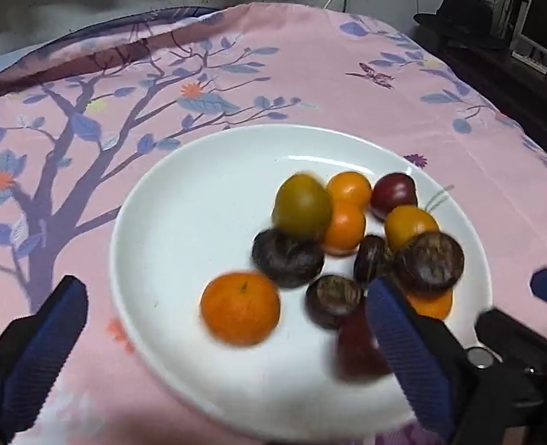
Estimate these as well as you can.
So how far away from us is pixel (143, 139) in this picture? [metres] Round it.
0.33 metres

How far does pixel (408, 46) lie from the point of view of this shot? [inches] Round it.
22 inches

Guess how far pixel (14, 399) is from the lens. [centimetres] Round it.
6 centimetres

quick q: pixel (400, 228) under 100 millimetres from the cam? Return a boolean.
false

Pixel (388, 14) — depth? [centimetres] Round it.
109 centimetres

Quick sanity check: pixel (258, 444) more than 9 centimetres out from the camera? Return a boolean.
true

